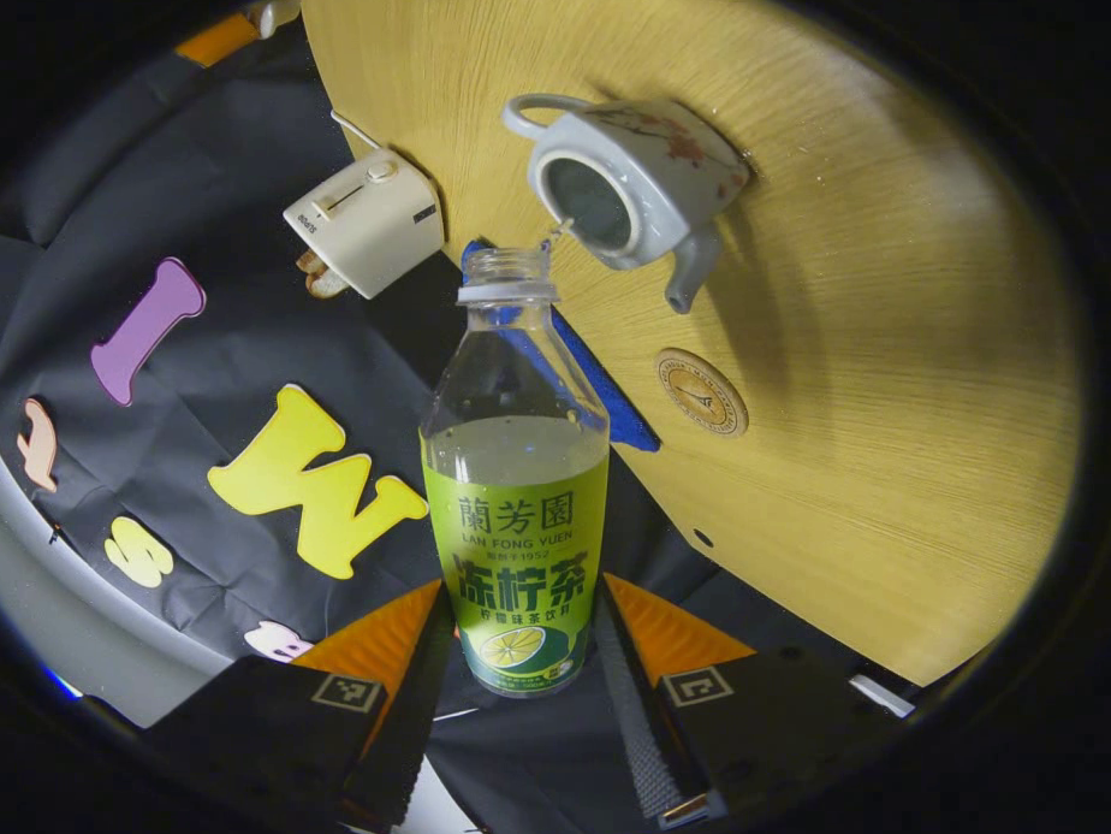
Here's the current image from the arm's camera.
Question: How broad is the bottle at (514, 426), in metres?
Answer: 0.049 metres

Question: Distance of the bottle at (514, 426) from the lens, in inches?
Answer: 3.7 inches

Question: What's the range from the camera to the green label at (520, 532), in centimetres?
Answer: 9.5 centimetres

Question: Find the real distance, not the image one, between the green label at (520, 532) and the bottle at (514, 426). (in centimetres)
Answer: 3.1 centimetres

